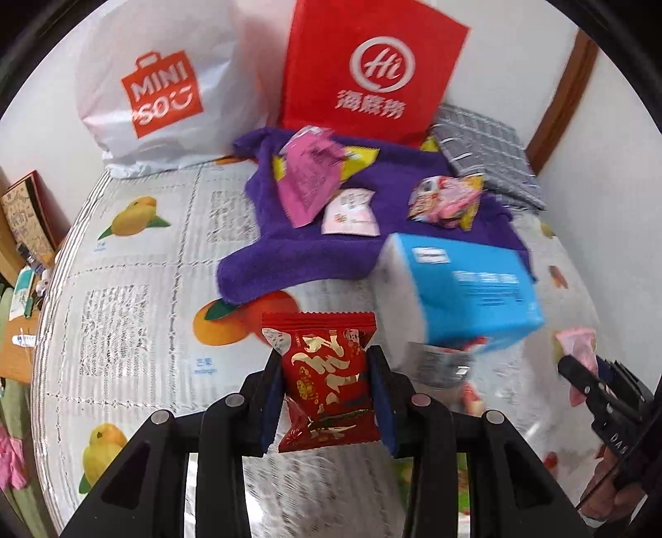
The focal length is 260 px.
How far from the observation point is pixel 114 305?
0.522 feet

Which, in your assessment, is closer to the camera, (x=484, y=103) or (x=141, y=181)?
(x=141, y=181)

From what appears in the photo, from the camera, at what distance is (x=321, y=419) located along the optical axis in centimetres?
9.7

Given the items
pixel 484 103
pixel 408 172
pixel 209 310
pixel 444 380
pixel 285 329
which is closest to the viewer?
pixel 285 329

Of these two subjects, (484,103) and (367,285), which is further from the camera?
(484,103)

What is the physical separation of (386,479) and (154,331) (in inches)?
7.80

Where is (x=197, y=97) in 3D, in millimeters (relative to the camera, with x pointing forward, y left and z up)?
(192, 140, 207)

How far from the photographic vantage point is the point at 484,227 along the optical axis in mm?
306

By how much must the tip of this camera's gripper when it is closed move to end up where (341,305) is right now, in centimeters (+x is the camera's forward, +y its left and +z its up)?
(7.6, -1.3, 2.0)

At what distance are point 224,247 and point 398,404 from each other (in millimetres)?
194

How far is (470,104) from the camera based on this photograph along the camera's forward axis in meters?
0.382

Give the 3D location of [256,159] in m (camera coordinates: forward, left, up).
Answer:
(0.297, 0.092, 0.170)

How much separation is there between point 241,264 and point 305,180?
4.01 inches

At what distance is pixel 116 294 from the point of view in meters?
0.164

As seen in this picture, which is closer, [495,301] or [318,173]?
[495,301]

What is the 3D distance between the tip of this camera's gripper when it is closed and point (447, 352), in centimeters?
7.6

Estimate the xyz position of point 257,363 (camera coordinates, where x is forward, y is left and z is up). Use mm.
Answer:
(166, 48, -52)

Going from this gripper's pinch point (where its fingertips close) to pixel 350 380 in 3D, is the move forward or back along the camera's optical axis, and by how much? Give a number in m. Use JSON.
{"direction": "back", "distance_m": 0.031}

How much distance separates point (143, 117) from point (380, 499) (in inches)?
16.58

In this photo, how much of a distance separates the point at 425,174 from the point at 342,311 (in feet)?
0.926

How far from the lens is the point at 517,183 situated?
360mm

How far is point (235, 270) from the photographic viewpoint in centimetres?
18.1

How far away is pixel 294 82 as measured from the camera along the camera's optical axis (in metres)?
0.235

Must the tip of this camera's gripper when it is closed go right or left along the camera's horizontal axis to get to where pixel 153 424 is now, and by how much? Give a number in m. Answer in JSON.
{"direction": "left", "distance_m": 0.055}

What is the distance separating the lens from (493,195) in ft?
1.147

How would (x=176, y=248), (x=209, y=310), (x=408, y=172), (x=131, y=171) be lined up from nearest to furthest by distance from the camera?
(x=209, y=310) → (x=176, y=248) → (x=131, y=171) → (x=408, y=172)

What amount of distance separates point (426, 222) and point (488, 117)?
0.428 meters
